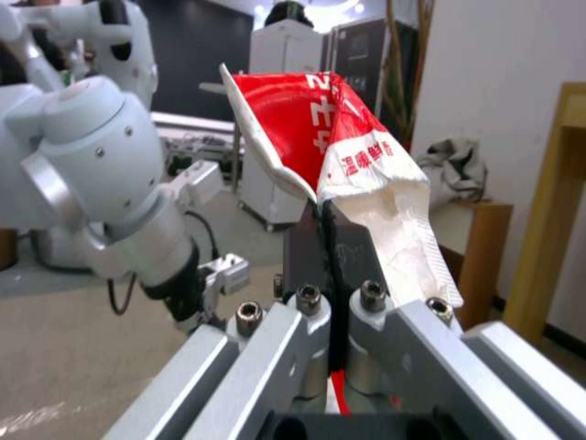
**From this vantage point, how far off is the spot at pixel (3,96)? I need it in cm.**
~28.4 cm

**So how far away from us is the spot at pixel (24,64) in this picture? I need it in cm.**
~109.9 cm

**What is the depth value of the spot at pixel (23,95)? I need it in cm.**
~28.3 cm

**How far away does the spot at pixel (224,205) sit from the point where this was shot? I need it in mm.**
~2655 mm

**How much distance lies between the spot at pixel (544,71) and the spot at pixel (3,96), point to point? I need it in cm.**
~187.5 cm

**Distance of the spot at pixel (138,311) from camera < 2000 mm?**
yes

